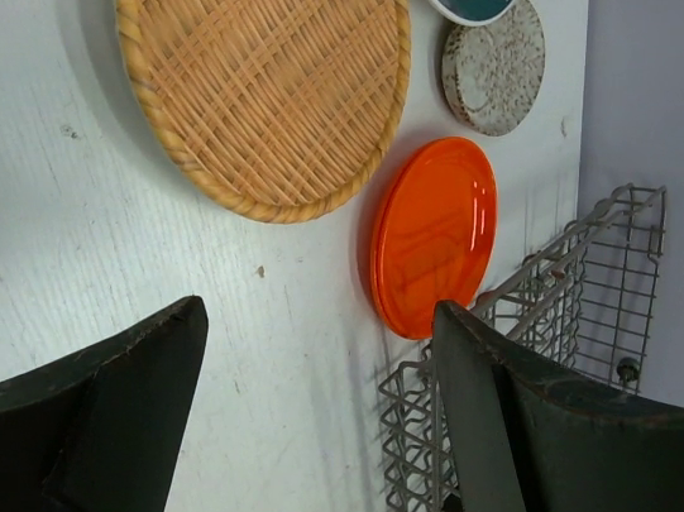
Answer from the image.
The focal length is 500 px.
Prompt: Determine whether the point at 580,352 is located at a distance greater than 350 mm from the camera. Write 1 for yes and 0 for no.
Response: 1

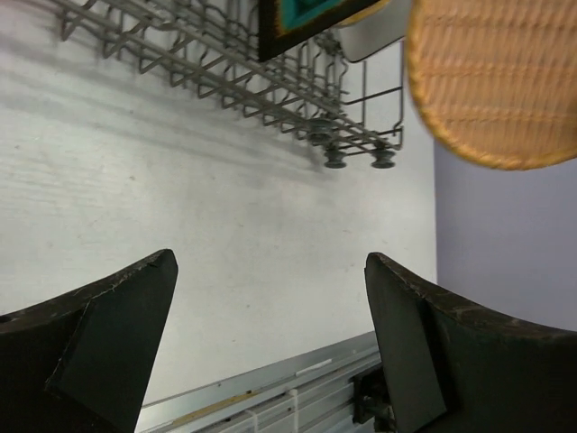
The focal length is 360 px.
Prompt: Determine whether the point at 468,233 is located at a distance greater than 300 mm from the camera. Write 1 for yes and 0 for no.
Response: 1

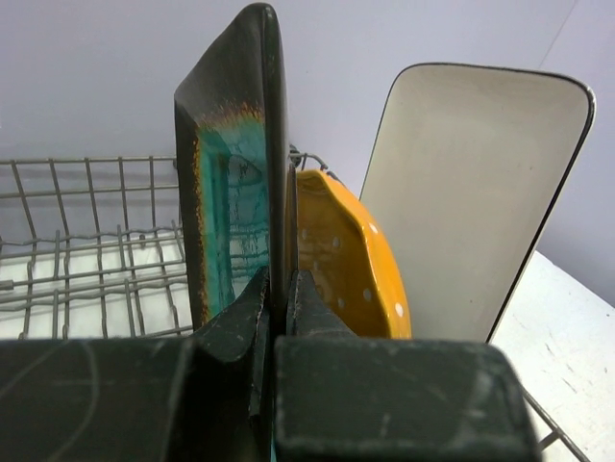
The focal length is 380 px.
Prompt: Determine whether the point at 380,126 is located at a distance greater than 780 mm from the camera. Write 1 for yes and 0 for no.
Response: 0

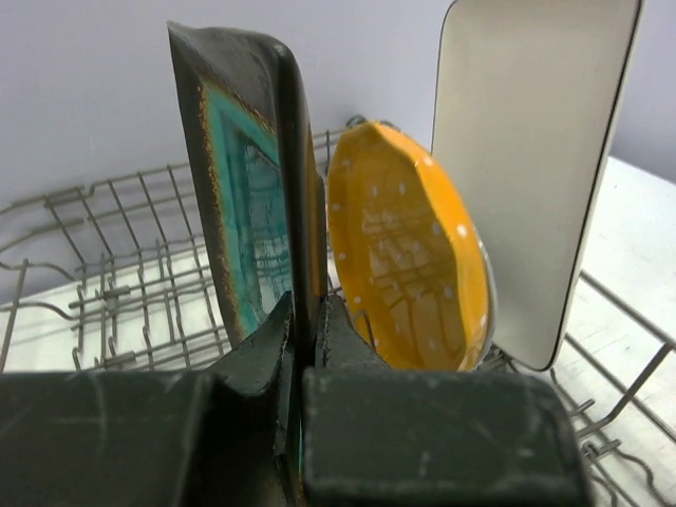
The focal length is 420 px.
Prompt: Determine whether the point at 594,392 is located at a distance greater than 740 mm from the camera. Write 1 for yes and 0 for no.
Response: 0

